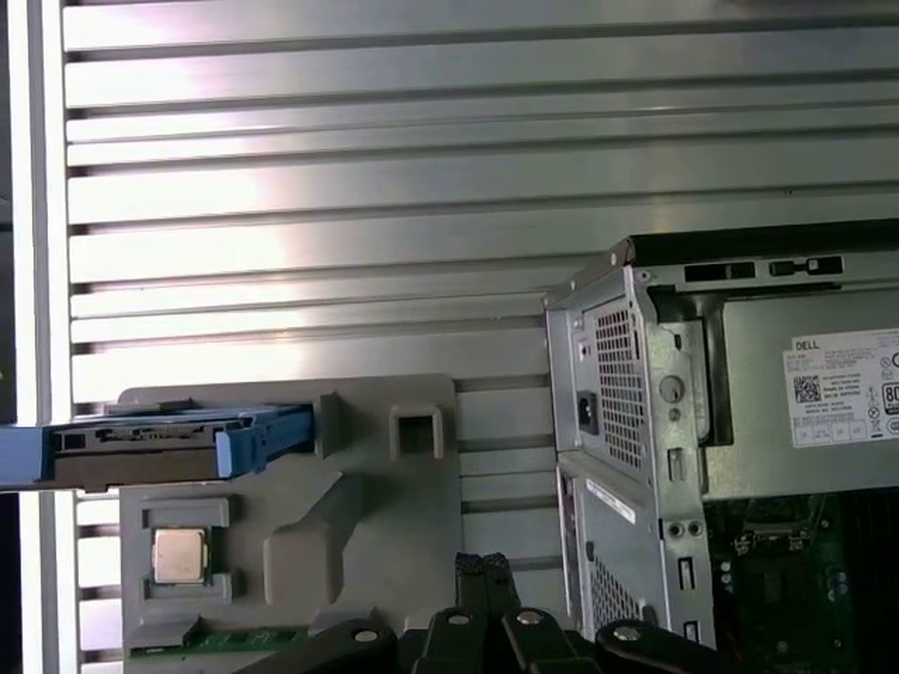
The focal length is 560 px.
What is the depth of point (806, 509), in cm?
34.2
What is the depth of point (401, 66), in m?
0.374
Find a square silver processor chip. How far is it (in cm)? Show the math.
Position in the image: (179, 548)
Edges: (152, 556), (207, 556)
Size in the image = 207 − 152 = 55 px
Actual size ≈ 3.3 cm
Distance from the camera = focal length × actual size / size in the image = 560 × 3.3 / 55 = 33.6 cm
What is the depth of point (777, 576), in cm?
34.6
